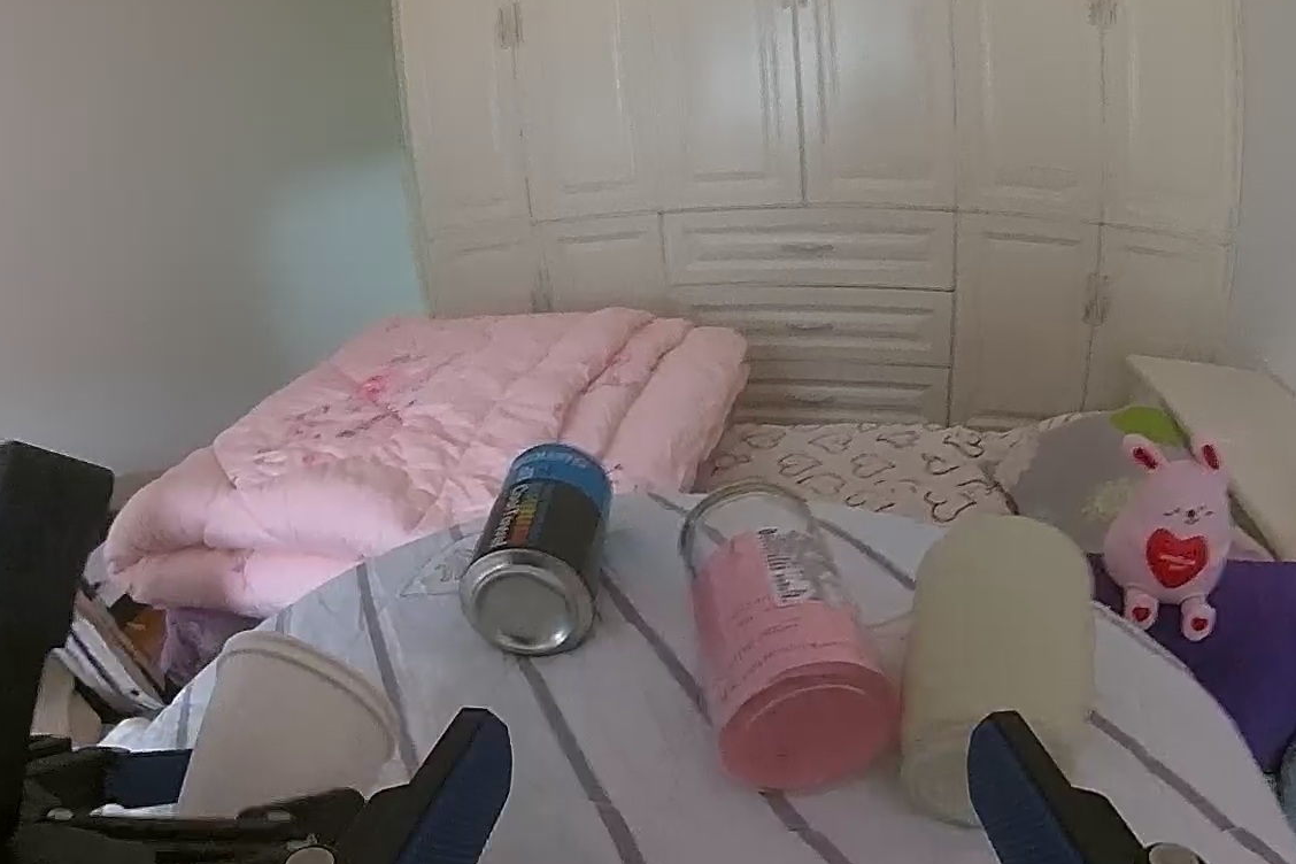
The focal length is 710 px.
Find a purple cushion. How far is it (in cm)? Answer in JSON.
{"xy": [1295, 638], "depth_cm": 48.8}
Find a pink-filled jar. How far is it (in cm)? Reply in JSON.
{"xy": [796, 694], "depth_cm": 22.7}
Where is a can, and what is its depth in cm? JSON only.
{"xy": [529, 585], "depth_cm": 30.3}
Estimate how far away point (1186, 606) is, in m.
0.495
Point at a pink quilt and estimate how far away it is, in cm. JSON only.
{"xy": [394, 440], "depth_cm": 96.0}
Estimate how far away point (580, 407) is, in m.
1.109
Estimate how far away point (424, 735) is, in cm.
28.2
